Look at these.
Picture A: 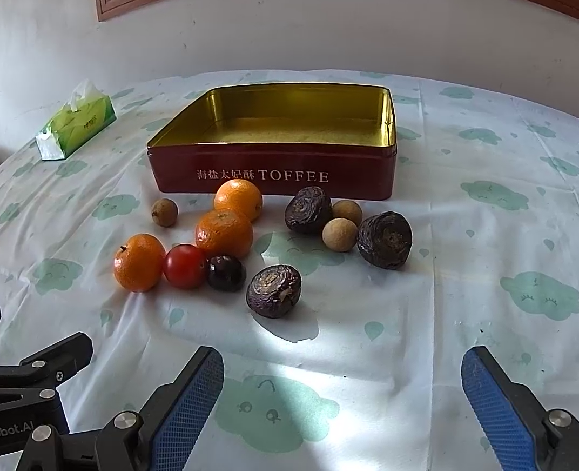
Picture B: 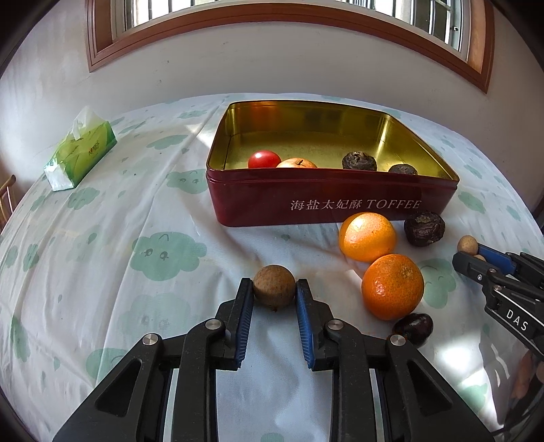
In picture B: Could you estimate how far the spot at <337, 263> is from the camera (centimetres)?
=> 14.3
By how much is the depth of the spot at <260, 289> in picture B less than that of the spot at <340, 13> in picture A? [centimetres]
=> 51.2
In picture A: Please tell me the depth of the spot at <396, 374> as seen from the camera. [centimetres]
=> 16.5
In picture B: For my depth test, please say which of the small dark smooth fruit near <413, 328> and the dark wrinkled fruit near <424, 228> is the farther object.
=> dark wrinkled fruit
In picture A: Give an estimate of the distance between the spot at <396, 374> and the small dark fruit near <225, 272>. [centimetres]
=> 12.3
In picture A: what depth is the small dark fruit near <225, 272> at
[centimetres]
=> 21.4
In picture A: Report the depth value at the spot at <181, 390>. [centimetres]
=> 8.6
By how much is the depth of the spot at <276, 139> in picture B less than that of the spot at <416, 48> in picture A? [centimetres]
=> 35.3
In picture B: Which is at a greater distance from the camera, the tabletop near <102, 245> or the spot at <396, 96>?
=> spot at <396, 96>
